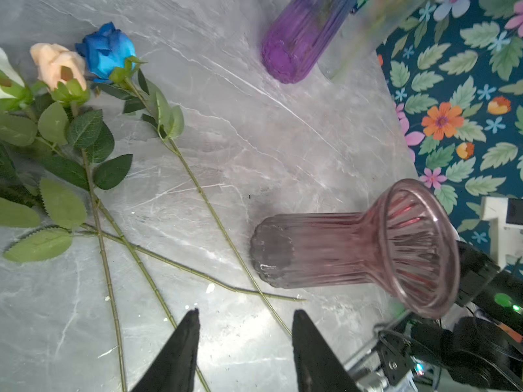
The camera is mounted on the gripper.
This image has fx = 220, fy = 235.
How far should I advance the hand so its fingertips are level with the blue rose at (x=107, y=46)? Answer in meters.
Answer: 0.230 m or so.
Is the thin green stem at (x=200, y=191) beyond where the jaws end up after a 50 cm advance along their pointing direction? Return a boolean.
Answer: false
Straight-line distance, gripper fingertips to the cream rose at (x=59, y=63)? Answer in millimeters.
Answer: Approximately 309 mm.
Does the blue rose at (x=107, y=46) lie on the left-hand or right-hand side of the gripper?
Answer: Going by the photo, left.
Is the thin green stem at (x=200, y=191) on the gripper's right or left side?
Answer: Left, that's it.
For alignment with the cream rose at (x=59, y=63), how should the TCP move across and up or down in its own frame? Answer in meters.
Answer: In gripper coordinates, pointing the fingers straight at the cream rose at (x=59, y=63) calls for a shift of 0.199 m left and 0.105 m up.
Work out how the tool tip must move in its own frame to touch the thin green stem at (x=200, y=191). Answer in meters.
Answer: The gripper should go 0.066 m left, 0.045 m down and 0.227 m forward.
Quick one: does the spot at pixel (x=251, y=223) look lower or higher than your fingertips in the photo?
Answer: In the photo, the spot at pixel (x=251, y=223) appears higher than the fingertips.
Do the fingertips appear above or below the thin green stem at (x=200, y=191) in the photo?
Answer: The fingertips appear below the thin green stem at (x=200, y=191) in the photo.
